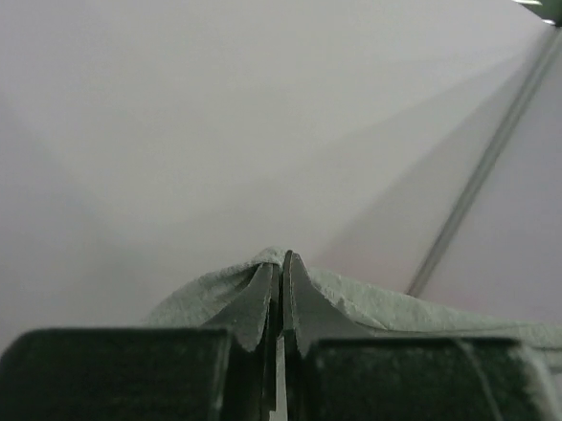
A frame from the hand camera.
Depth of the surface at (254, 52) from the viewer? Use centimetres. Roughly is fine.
55 centimetres

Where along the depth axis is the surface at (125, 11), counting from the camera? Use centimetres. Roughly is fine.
46 centimetres

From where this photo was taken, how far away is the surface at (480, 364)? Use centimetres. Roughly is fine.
3 centimetres

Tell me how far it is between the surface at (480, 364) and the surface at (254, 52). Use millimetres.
576 millimetres

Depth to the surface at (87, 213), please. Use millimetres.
563 millimetres

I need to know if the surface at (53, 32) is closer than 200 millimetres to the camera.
no

